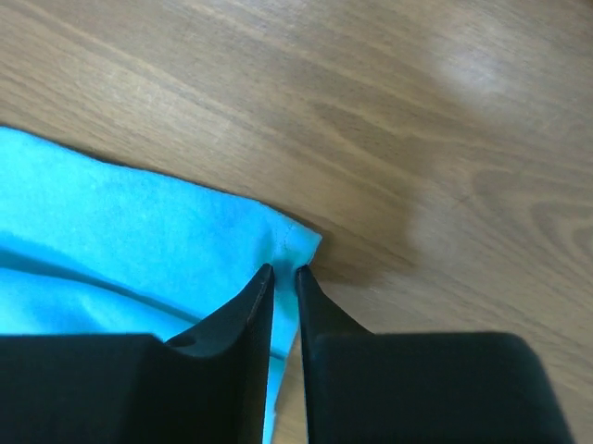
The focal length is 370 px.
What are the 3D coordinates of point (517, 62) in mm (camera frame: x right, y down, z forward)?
(63, -47, 103)

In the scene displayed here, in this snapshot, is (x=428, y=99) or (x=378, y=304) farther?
(x=378, y=304)

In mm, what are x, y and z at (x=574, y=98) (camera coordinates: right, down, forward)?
(80, -36, 104)

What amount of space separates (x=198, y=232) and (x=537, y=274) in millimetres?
132

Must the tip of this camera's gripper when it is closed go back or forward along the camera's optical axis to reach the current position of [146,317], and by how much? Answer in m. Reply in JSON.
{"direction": "forward", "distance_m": 0.025}

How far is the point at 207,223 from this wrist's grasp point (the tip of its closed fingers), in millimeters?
38

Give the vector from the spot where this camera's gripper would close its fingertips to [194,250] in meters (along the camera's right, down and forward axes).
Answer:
(-0.039, -0.008, 0.009)

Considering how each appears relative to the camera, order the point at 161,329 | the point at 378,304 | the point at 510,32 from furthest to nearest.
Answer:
the point at 161,329 > the point at 378,304 > the point at 510,32

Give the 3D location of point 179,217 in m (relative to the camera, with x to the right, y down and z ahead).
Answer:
(-0.050, -0.003, 0.152)

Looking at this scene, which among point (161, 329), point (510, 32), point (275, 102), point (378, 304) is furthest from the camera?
point (161, 329)

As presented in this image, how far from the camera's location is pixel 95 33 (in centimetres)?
12.7

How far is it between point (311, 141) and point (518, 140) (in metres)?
0.07

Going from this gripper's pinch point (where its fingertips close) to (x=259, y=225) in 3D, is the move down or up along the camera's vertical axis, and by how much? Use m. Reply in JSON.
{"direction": "up", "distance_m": 0.019}

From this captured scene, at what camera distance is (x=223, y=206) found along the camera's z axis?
146mm

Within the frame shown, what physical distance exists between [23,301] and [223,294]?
10.4 cm

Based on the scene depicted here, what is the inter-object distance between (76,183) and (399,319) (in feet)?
0.49

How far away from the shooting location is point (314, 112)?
4.82 inches

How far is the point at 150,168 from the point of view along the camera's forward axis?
14.7 cm

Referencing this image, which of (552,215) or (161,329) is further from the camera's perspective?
(161,329)

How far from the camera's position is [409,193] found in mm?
128

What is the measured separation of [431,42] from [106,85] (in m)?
0.12

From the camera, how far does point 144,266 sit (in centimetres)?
16.7

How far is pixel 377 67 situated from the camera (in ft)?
0.37

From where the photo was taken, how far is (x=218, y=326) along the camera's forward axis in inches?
3.35

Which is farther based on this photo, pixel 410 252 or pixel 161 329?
pixel 161 329

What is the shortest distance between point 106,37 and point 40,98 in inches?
1.66

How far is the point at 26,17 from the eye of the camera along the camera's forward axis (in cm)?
13.0
